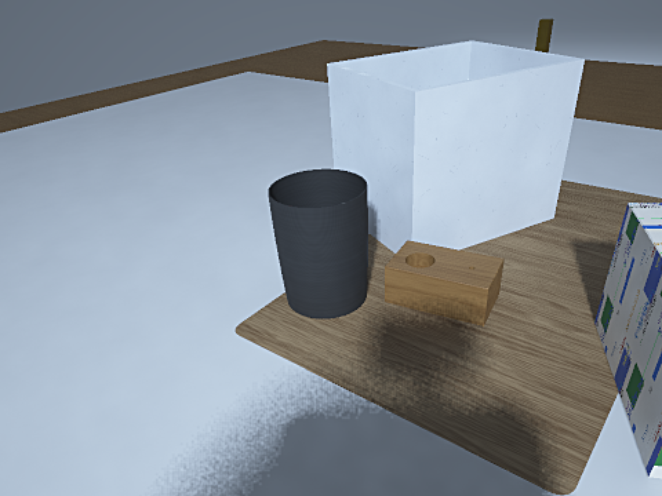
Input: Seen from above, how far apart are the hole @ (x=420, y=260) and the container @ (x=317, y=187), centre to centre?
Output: ~81 millimeters
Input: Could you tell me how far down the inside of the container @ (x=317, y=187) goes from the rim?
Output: ~98 millimeters
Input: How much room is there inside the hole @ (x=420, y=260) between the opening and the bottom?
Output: ~13 millimeters
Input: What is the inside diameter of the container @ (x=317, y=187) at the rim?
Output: ~75 millimeters
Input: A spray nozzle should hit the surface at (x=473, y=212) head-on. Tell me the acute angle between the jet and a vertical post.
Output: ~90 deg
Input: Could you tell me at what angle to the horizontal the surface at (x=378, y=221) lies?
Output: ~90 deg
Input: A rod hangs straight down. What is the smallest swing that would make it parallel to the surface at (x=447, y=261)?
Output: ~90 deg
